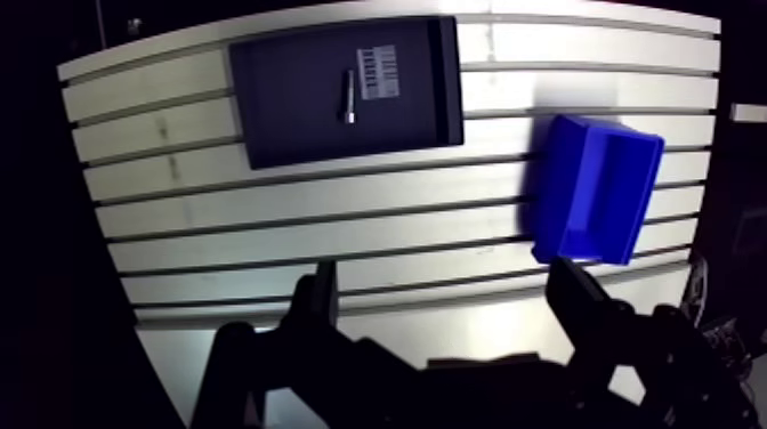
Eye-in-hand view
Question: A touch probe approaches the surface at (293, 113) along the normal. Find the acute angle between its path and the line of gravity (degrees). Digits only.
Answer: 0

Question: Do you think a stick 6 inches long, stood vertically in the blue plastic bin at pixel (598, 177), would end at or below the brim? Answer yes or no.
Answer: No

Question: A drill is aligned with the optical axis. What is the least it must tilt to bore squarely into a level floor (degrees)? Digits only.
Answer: 25

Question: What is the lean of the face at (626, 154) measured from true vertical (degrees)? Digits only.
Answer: 7

